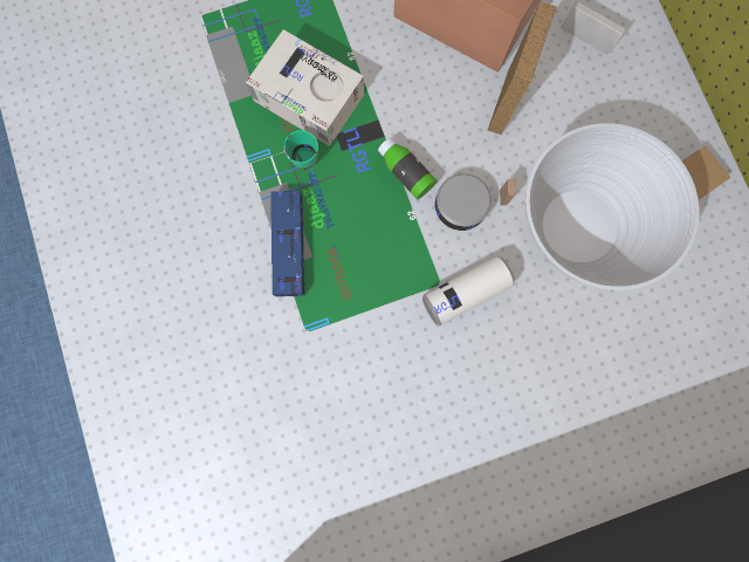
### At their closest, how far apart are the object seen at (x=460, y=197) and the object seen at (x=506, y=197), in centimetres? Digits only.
2.1

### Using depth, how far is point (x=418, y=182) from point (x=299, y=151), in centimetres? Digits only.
20.4

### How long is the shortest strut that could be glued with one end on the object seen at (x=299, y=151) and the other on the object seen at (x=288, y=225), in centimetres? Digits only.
3.8

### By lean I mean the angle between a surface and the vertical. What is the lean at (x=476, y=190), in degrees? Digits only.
90

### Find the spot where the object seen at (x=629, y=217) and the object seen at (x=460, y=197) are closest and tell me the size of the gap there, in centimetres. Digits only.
6.0

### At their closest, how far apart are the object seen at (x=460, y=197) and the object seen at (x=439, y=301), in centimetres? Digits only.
5.7

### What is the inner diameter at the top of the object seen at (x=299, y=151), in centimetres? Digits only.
4.9

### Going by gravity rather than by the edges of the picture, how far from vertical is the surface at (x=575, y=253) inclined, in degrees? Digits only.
90

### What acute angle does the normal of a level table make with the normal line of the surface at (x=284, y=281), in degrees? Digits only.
0

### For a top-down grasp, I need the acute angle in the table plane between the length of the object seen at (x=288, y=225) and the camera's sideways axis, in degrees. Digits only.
87

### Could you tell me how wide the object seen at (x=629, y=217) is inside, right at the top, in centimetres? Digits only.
22.7

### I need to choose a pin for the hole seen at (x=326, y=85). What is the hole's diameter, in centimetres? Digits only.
5.2

